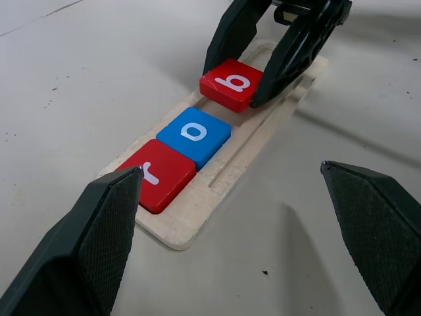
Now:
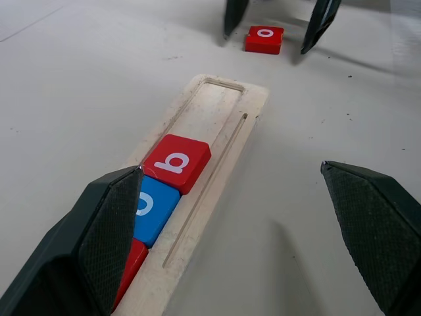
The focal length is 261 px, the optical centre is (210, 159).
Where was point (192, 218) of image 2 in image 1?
[240, 154]
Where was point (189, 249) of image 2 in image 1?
[234, 177]
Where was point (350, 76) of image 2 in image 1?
[415, 60]
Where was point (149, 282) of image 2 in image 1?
[195, 197]
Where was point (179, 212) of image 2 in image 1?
[228, 147]
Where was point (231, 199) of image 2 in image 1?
[278, 147]
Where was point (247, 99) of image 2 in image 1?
hidden
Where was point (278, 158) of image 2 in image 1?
[329, 120]
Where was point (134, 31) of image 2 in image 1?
out of view
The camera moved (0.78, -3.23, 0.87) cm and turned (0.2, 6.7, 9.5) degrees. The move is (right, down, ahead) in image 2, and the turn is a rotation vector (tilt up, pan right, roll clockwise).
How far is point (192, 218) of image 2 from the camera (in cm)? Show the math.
Same point in image 1: (240, 154)
Lens distortion: small
Without the rotation = (240, 154) rotated by (-0.2, -6.7, -9.5) degrees = (208, 153)
Disparity in y = 153 − 218 = -65 px
Pixels from centre = 153 − 159 = -6 px
Depth = (focal length × move down − pixels from centre × move ahead) ÷ disparity = (261 × (-3.23) − (-6) × 0.87) ÷ (-65) = (-843.03 − (-5.22)) ÷ (-65) = -837.81 ÷ (-65) = 12.9 cm
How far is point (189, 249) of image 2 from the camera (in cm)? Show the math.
Same point in image 1: (234, 177)
Lens distortion: small
Without the rotation = (234, 177) rotated by (-0.2, -6.7, -9.5) degrees = (206, 176)
Disparity in y = 176 − 249 = -73 px
Pixels from centre = 176 − 159 = 17 px
Depth = (focal length × move down − pixels from centre × move ahead) ÷ disparity = (261 × (-3.23) − 17 × 0.87) ÷ (-73) = (-843.03 − 14.79) ÷ (-73) = -857.82 ÷ (-73) = 11.8 cm
